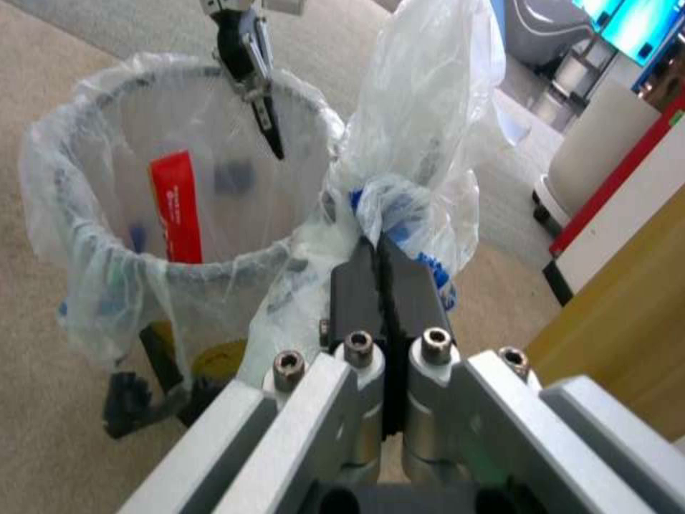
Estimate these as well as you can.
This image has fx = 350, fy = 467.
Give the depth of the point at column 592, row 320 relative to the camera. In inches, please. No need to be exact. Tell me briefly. Close to 19 inches.
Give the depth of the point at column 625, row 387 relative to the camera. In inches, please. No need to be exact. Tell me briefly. Close to 24 inches.
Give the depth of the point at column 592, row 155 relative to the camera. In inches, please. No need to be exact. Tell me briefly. Close to 57 inches.
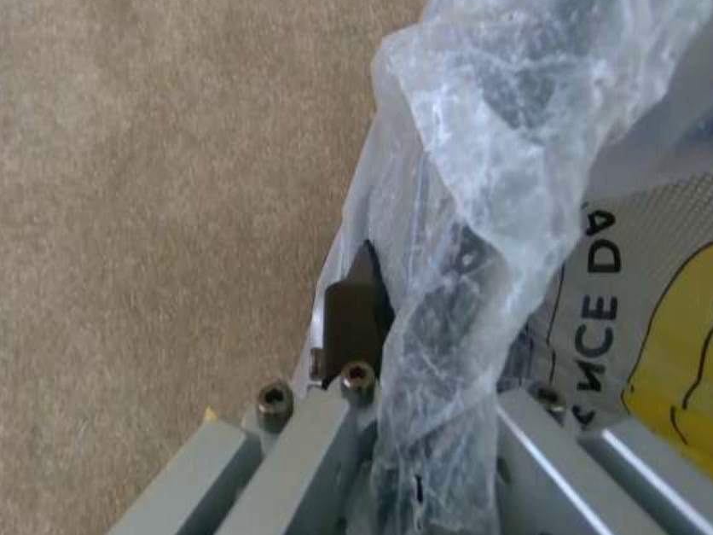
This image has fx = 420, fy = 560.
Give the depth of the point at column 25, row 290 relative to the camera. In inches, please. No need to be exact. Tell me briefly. Close to 15 inches.
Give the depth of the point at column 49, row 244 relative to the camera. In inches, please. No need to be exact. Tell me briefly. Close to 15 inches.
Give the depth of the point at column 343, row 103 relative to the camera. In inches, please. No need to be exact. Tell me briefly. Close to 17 inches.
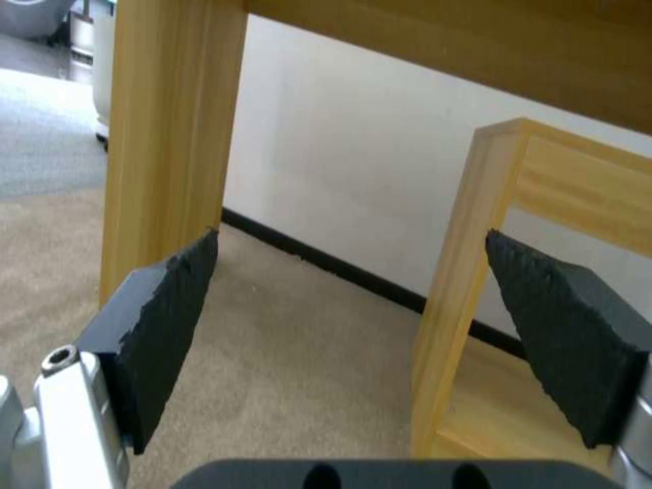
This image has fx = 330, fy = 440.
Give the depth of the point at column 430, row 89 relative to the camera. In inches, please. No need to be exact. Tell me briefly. Close to 42 inches.
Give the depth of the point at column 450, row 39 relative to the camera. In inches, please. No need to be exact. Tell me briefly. Close to 26 inches.
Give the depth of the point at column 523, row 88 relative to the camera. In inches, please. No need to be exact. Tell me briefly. Close to 26 inches.
